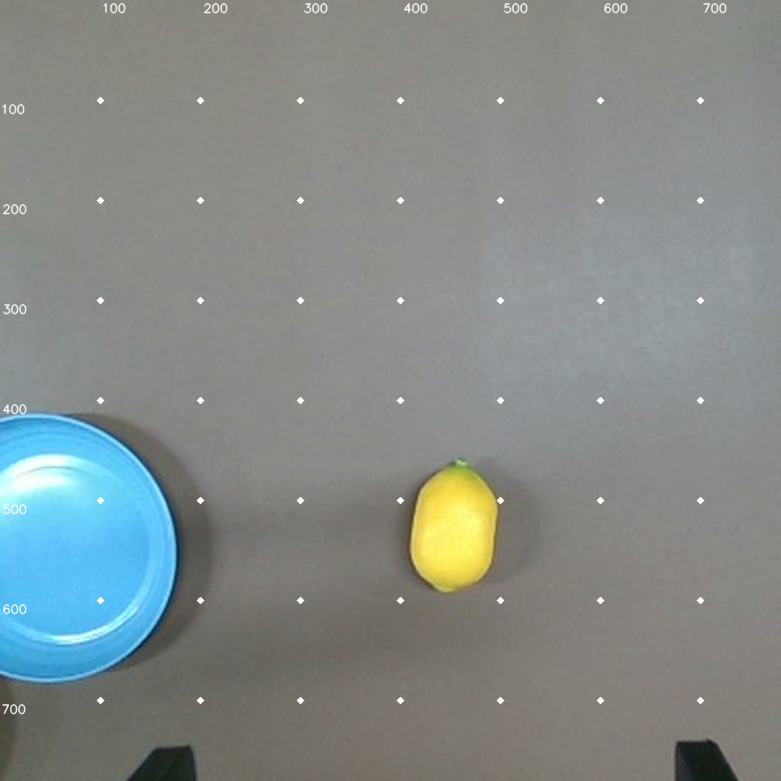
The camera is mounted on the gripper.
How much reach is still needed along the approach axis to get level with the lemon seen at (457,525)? 38.5 centimeters.
